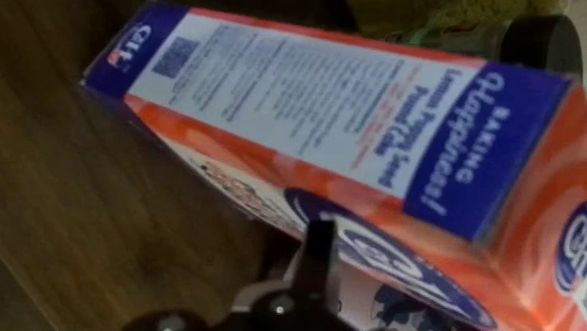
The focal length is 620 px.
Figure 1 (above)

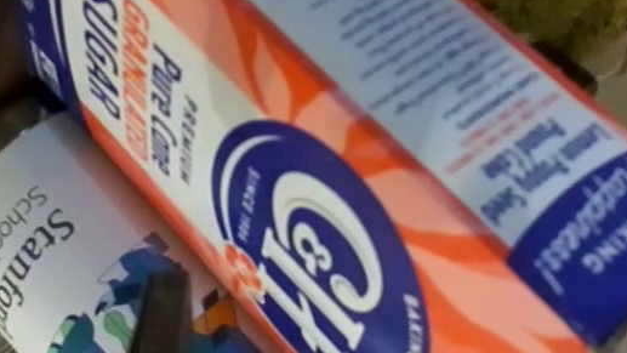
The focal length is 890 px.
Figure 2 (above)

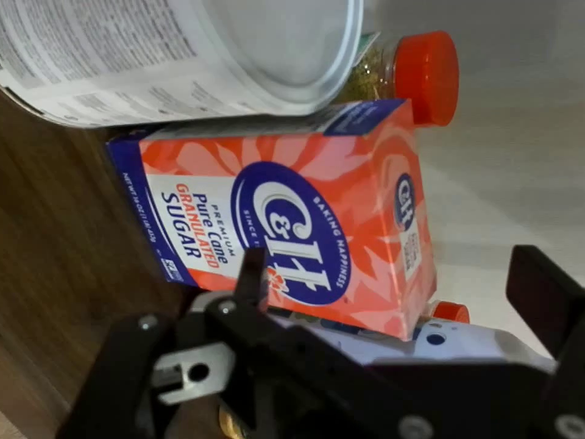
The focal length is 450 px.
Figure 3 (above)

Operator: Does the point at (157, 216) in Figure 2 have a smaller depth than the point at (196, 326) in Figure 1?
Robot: no
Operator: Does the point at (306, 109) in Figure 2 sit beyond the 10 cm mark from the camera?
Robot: yes
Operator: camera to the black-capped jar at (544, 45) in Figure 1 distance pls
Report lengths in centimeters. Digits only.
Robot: 25.0
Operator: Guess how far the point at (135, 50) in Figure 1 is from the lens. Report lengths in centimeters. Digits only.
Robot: 21.4
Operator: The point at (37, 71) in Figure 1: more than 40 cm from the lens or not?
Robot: no
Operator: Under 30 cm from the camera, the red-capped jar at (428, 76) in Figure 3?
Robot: yes
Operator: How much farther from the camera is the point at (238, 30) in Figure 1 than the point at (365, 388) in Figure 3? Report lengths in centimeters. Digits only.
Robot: 11.0
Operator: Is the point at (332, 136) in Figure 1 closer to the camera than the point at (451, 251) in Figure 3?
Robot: yes
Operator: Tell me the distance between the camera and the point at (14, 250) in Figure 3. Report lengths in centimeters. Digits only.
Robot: 22.5
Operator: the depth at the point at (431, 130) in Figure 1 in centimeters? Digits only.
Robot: 12.9
